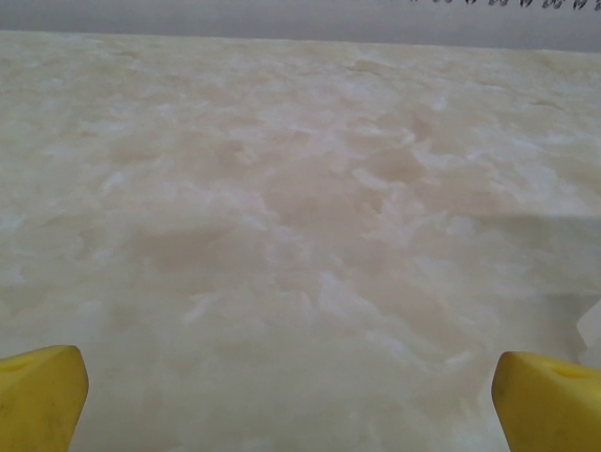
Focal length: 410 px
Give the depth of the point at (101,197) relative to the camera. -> 23.1 cm
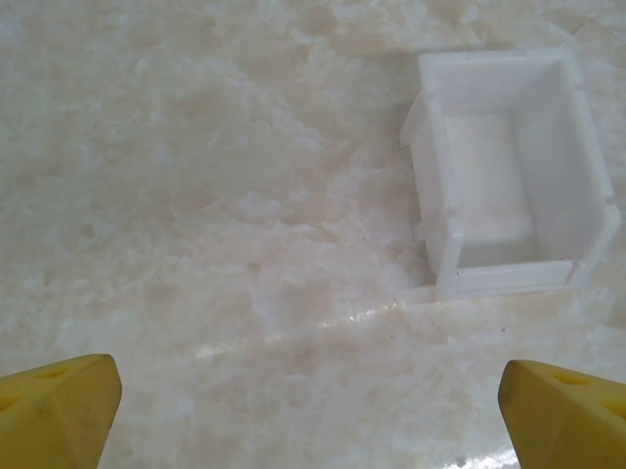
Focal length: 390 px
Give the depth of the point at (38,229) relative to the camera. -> 33.0 cm
